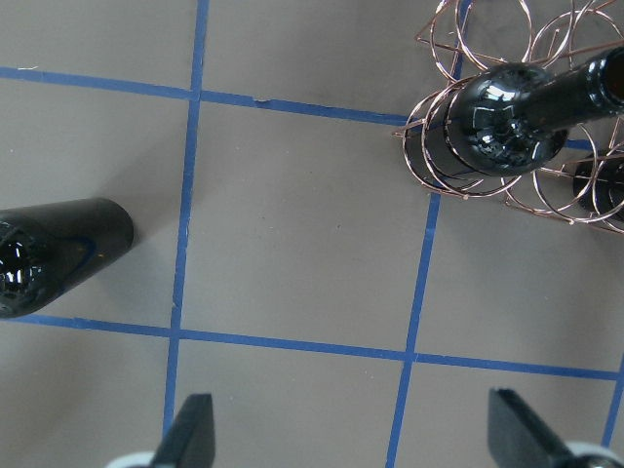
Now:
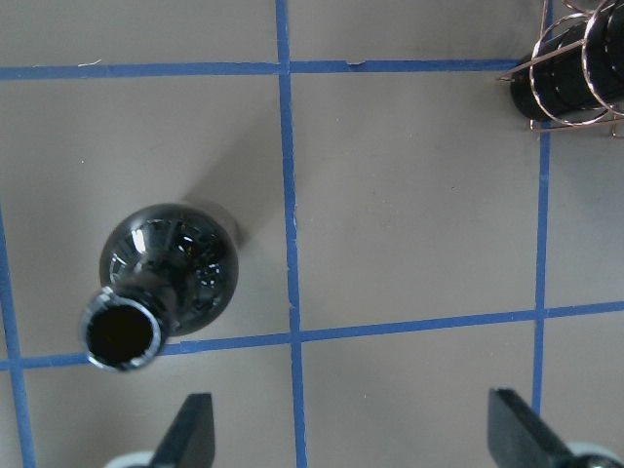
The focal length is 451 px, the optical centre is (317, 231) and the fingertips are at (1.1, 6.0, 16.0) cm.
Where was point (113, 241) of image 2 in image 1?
out of view
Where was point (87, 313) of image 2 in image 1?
out of view
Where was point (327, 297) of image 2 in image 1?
[207, 304]
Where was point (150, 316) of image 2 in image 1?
out of view
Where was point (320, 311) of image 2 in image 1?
[200, 314]
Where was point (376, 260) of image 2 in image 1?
[258, 279]
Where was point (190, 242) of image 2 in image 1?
[18, 245]
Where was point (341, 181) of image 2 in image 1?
[234, 203]
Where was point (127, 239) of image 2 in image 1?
out of view
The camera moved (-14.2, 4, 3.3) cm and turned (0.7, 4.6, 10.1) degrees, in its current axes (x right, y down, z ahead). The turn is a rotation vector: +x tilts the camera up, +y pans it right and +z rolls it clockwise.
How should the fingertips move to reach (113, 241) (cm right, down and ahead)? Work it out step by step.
In image 1: out of view, so can't triangulate
Depth ≈ 23.7 cm
Right of the camera = (x - centre x) * depth / focal length = (113 - 317) * 23.7 / 451 = -10.7 cm
Down from the camera = (y - centre y) * depth / focal length = (241 - 231) * 23.7 / 451 = 0.5 cm
Offset = (right, down, depth) - fingertips = (-10.7, 0.5, 23.7) - (1.1, 6.0, 16.0) = (-11.8, -5.5, 7.7) cm
Between the fingers? no
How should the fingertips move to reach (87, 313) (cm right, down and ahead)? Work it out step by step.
In image 1: out of view, so can't triangulate
Depth ≈ 14.7 cm
Right of the camera = (x - centre x) * depth / focal length = (87 - 317) * 14.7 / 451 = -7.5 cm
Down from the camera = (y - centre y) * depth / focal length = (313 - 231) * 14.7 / 451 = 2.7 cm
Offset = (right, down, depth) - fingertips = (-7.5, 2.7, 14.7) - (1.1, 6.0, 16.0) = (-8.6, -3.3, -1.3) cm
Between the fingers? no
